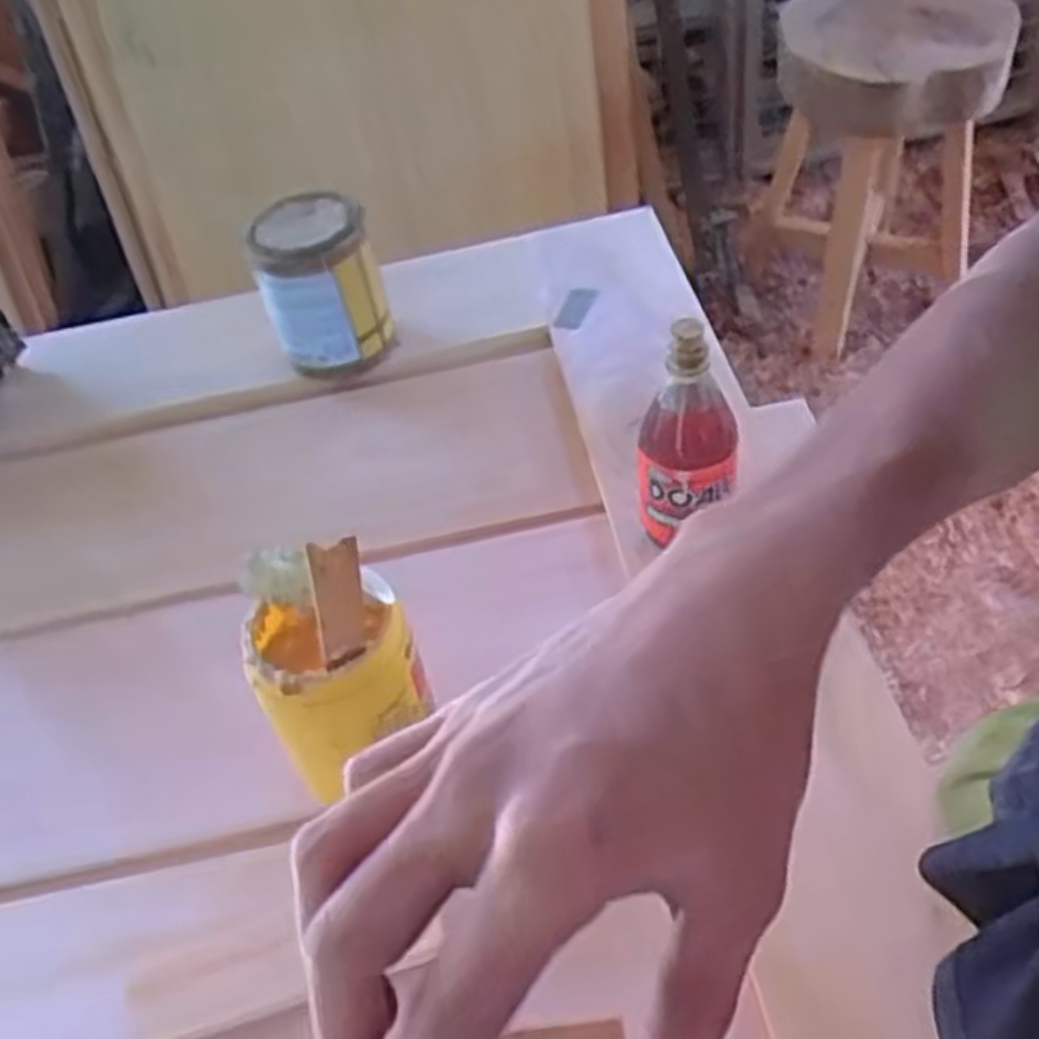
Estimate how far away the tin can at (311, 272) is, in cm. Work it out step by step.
Edge pixels: (295, 194), (344, 373)
Real size ≈ 16.9 cm
Apparent size = √((344 − 295)² + (373 − 194)²) = 186 px
Focal length ≈ 1030 px
Depth = focal length × real size / apparent size = 1030 × 16.9 / 186 = 93.6 cm
